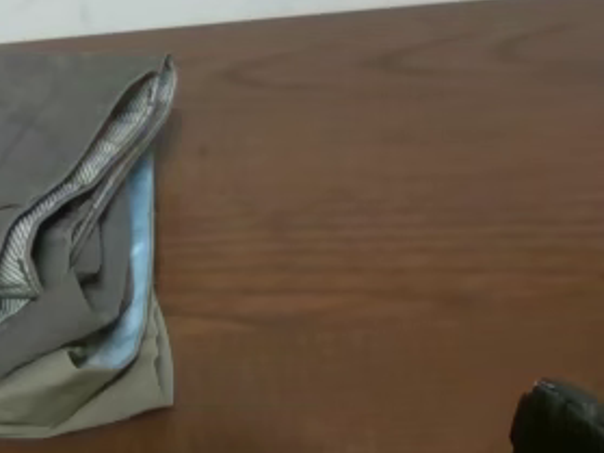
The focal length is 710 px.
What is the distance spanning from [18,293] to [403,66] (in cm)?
35.9

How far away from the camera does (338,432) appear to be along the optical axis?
11.22 inches

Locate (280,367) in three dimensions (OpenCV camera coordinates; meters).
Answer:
(-0.010, 0.060, 0.308)

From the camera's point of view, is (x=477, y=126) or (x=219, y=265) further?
(x=477, y=126)

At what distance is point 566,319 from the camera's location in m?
0.337

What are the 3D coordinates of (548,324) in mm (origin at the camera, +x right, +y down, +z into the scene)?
(107, 42, 334)

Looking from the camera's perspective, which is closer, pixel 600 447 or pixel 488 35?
pixel 600 447

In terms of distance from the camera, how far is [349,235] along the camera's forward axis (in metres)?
0.379

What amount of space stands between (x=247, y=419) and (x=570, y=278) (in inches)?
6.74

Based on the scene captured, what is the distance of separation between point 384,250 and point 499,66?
23.0cm

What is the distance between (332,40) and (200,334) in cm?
32.4

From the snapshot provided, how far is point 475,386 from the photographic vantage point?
30.6 centimetres

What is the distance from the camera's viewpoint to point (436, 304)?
341mm

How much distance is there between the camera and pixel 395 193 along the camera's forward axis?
40.8 cm

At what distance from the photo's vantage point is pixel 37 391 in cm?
25.1

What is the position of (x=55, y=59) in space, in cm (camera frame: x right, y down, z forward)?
(-13.4, -9.1, 36.3)

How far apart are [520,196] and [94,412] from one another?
0.844ft

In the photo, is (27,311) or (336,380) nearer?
(27,311)

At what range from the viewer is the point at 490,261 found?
0.366 meters

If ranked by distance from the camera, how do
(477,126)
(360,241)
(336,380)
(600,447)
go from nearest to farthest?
(600,447) → (336,380) → (360,241) → (477,126)

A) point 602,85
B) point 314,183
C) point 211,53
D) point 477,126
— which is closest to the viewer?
point 314,183

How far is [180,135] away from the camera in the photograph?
1.483 feet

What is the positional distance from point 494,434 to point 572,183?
0.183m
